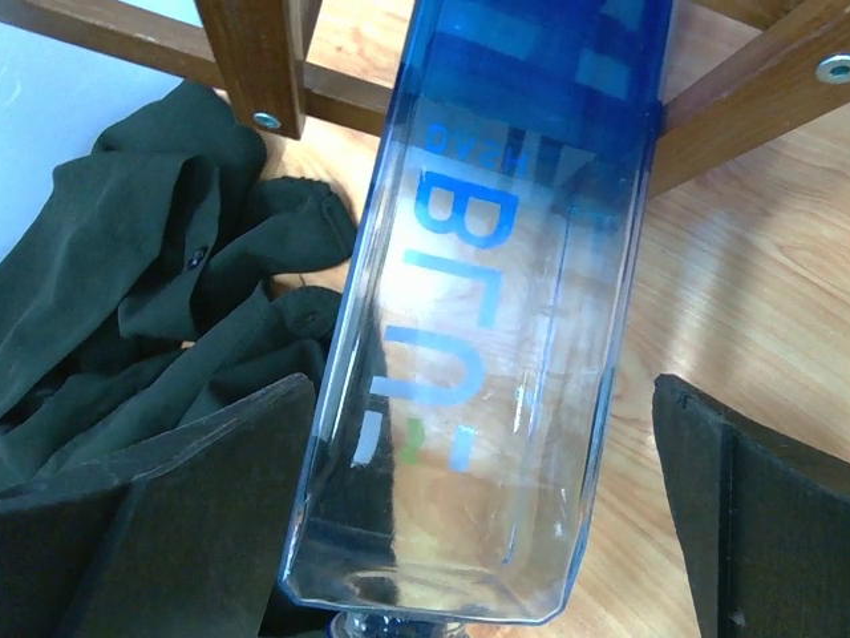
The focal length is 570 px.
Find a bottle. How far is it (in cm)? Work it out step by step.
Position in the image: (438, 532)
Edge pixels: (350, 276), (620, 330)
Apparent span = √((620 − 350)² + (330 − 276)²) = 275 px
True span ≈ 6.4 cm
Distance = focal length × true span ÷ apparent span = 570 × 6.4 ÷ 275 = 13.3 cm
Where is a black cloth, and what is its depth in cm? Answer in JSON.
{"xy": [149, 253], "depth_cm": 28.1}
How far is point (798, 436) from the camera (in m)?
0.164
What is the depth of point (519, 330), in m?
0.132
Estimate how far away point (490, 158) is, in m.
0.130
